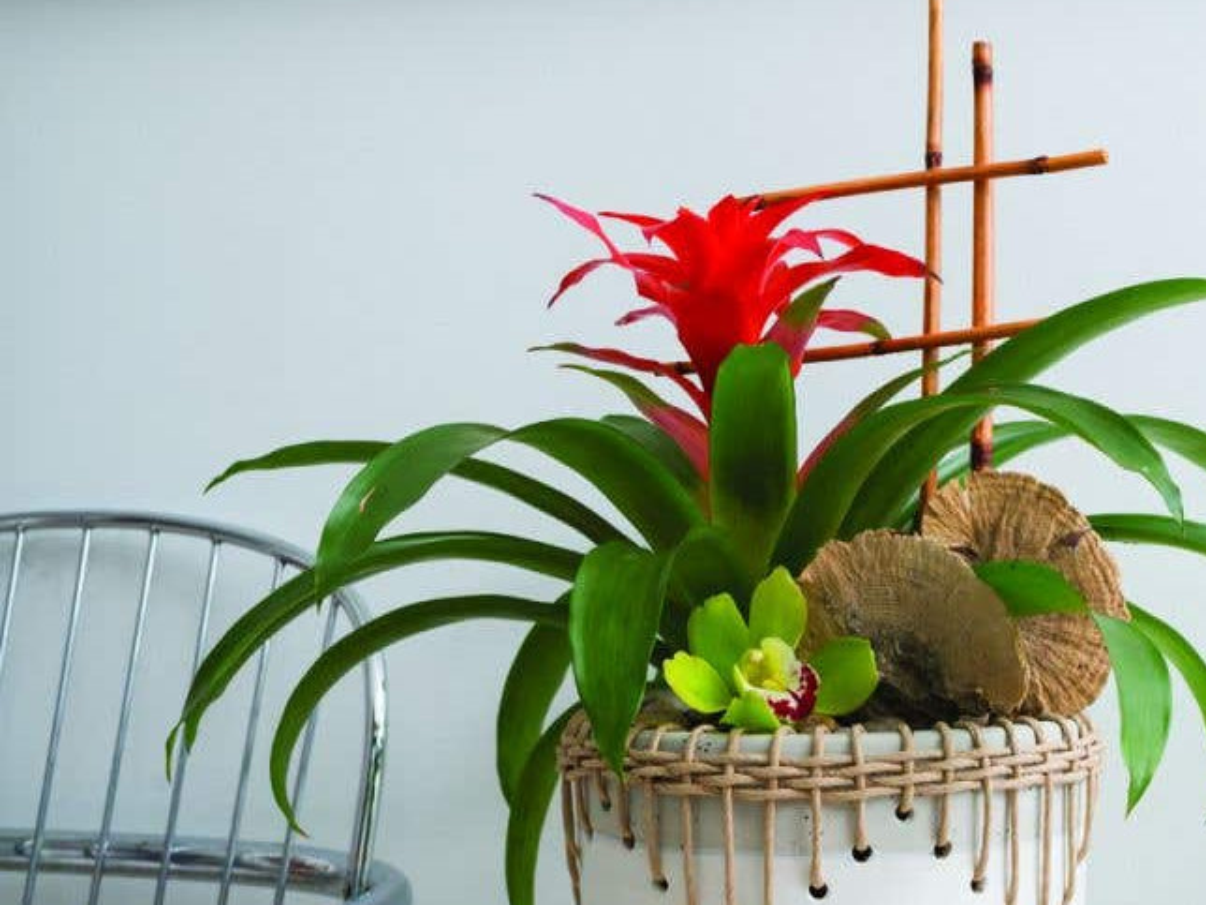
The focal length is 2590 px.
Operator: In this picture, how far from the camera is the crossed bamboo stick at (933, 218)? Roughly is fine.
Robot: 4 ft
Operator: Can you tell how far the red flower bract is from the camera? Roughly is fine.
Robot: 4 ft
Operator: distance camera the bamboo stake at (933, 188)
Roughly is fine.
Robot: 4 ft
